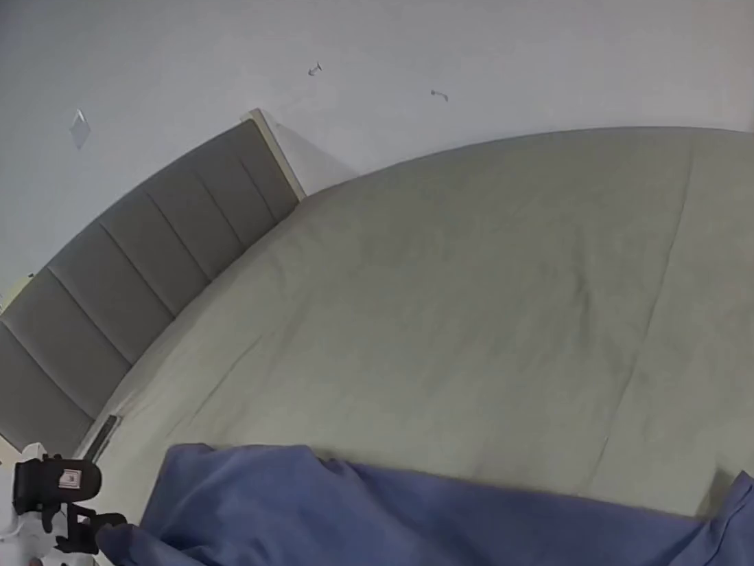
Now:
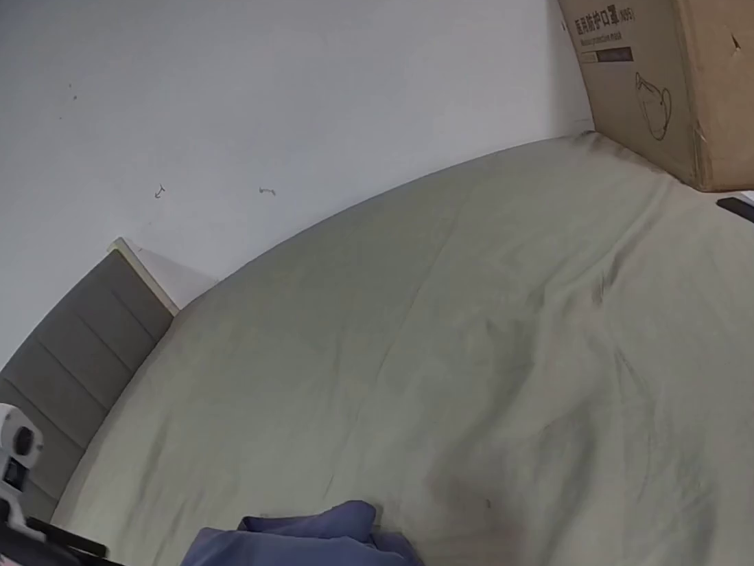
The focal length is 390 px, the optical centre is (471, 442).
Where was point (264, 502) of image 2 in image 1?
[489, 443]
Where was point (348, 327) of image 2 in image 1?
[584, 260]
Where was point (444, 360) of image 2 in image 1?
[731, 342]
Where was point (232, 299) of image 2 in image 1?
[385, 195]
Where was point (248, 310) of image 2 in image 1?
[415, 208]
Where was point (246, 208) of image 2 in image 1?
[410, 107]
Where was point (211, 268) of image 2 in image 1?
[353, 161]
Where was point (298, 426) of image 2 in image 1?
[535, 357]
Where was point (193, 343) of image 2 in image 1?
[335, 229]
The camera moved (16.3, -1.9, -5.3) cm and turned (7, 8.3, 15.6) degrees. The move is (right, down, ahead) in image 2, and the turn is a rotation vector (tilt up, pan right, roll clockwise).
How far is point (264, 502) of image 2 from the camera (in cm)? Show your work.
In image 1: (489, 443)
Lens distortion: too large to triangulate
Depth ≈ 31.5 cm
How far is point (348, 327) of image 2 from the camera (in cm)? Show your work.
In image 1: (584, 260)
Lens distortion: too large to triangulate
Depth ≈ 44.7 cm
